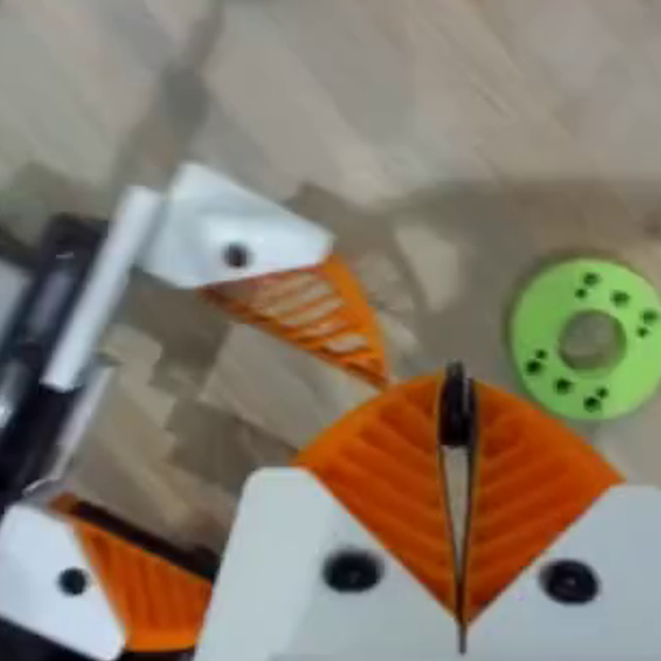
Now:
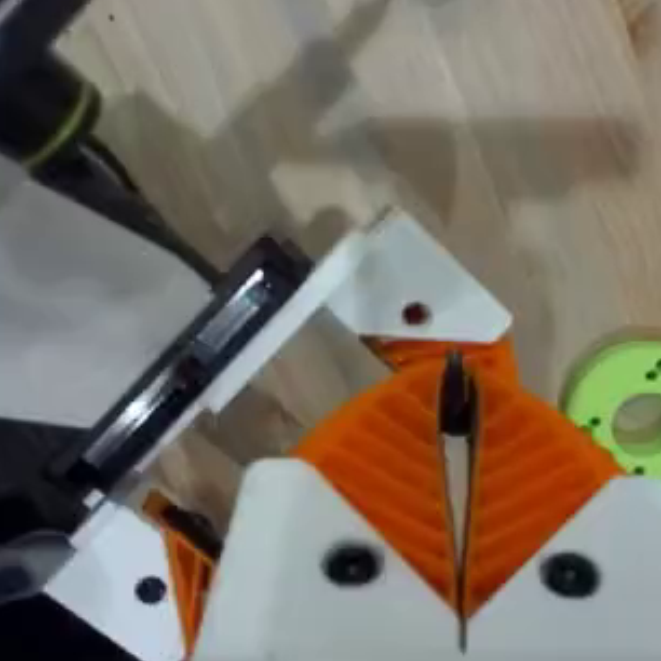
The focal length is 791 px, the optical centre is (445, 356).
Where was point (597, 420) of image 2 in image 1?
[542, 352]
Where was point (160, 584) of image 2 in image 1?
[84, 574]
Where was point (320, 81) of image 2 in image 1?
[185, 103]
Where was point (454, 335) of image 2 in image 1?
[278, 266]
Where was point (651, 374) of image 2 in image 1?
[580, 292]
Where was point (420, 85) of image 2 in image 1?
[274, 80]
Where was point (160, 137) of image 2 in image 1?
[58, 198]
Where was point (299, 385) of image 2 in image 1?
[249, 397]
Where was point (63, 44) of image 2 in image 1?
out of view
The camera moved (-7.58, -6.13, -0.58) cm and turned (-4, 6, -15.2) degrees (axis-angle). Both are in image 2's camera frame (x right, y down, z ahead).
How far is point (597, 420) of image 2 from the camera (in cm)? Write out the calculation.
In image 1: (542, 352)
Lens distortion: small
Corrected for the turn = (542, 352) rotated by (4, -6, 15.2) degrees = (465, 312)
Parallax in x = 465 − 597 = -132 px
Pixels from centre = 465 − 445 = 20 px
Depth = (focal length × move right − pixels from centre × move ahead) / parallax = (791 × (-7.58) − 20 × (-0.58)) / (-132) = (-5995.78 − (-11.6)) / (-132) = -5984.18 / (-132) = 45.3 cm
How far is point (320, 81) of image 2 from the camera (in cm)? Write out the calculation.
In image 1: (185, 103)
Lens distortion: small
Corrected for the turn = (185, 103) rotated by (4, -6, 15.2) degrees = (171, -45)
Parallax in x = 171 − 320 = -149 px
Pixels from centre = 171 − 445 = -274 px
Depth = (focal length × move right − pixels from centre × move ahead) / parallax = (791 × (-7.58) − (-274) × (-0.58)) / (-149) = (-5995.78 − 158.92) / (-149) = -6154.7 / (-149) = 41.3 cm
